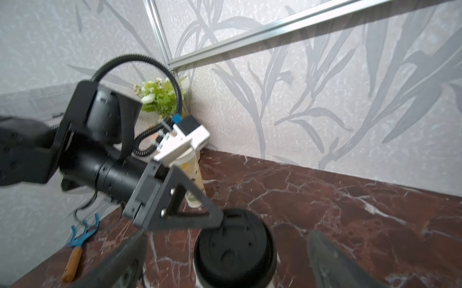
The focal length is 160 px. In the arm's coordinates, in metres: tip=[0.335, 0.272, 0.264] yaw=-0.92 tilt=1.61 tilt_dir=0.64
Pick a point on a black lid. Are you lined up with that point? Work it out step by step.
Black lid: pixel (234, 249)
Going straight down, the gripper lands: below the picture
Gap right in the picture: about -0.009 m
Gap up in the picture: about 0.044 m
Picture right, in the arm's axes = (cos(yaw), sin(yaw)) = (cos(-0.92), sin(-0.92)) = (0.606, -0.796)
Picture up, in the arm's axes = (-sin(yaw), cos(yaw)) = (0.796, 0.606)
Move = gap right * picture right + gap up * picture up = -0.009 * (0.606, -0.796) + 0.044 * (0.796, 0.606) = (0.030, 0.034) m
Target = tip + move = (0.335, 0.272) + (0.030, 0.034) = (0.365, 0.306) m
Distance to move = sqrt(0.030^2 + 0.034^2) = 0.045 m
Lined up (within 0.02 m)? 0.045 >= 0.02, so no
